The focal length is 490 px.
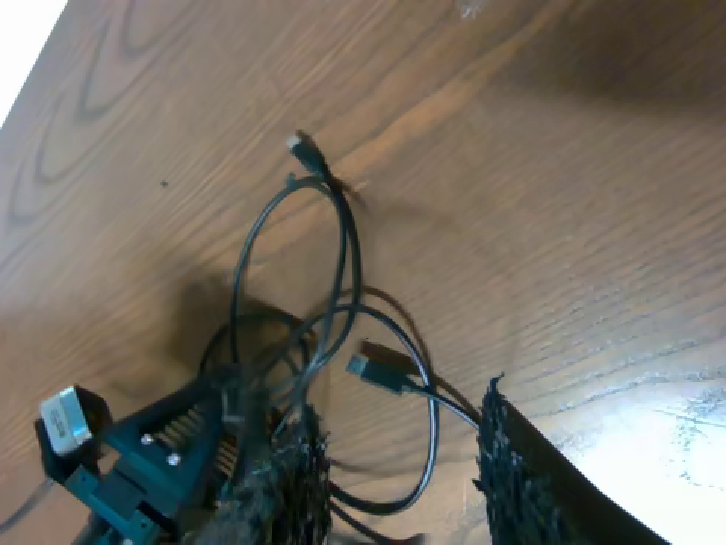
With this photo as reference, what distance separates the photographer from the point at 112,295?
48.1 cm

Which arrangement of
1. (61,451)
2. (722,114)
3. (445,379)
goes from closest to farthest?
(722,114) → (445,379) → (61,451)

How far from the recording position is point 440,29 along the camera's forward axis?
0.270m

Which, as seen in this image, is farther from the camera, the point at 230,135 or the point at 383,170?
the point at 230,135

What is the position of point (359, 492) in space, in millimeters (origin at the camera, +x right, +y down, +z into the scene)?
(-2, 148, 329)

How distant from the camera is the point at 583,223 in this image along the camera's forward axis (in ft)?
0.774

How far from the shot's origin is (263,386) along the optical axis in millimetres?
373

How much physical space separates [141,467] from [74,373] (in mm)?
327

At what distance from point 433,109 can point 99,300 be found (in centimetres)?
39.1

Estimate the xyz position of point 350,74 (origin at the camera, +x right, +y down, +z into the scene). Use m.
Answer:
(-0.008, -0.124, 0.307)

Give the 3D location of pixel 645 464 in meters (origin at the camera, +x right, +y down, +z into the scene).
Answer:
(0.136, 0.092, 0.228)

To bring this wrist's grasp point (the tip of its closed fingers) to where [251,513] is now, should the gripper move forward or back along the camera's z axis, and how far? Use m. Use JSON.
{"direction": "back", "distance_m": 0.031}

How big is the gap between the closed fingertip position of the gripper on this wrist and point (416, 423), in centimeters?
21.4

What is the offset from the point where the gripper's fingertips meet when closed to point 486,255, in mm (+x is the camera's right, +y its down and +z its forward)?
(63, -44, 170)

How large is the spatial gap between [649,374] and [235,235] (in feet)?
0.944

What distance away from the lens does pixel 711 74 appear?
20.1cm

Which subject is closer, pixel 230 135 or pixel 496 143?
pixel 496 143

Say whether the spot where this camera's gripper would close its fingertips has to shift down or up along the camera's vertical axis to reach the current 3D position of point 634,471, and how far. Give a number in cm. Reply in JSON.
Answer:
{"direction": "down", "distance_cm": 6.2}

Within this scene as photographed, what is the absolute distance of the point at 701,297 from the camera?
0.210 m

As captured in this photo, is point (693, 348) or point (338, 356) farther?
point (338, 356)

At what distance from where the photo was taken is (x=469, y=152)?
26.6 cm

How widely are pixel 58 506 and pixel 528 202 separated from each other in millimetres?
631

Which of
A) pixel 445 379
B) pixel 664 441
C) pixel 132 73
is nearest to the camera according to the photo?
pixel 664 441

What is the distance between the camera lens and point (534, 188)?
0.248 m

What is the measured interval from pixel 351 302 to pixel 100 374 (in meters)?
0.327

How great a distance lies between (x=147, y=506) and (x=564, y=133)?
0.289 meters

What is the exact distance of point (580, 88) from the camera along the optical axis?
23.2 centimetres
